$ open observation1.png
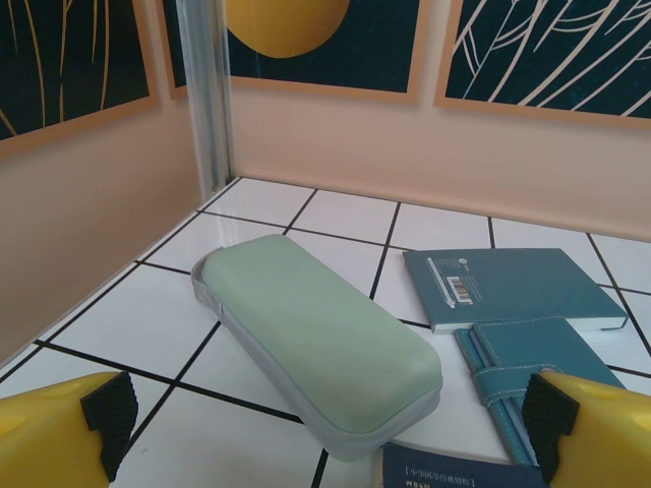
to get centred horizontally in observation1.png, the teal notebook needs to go left.
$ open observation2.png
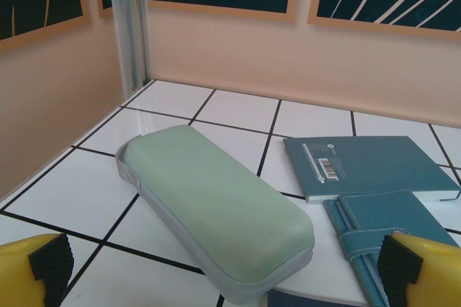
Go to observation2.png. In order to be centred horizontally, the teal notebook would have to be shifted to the left.
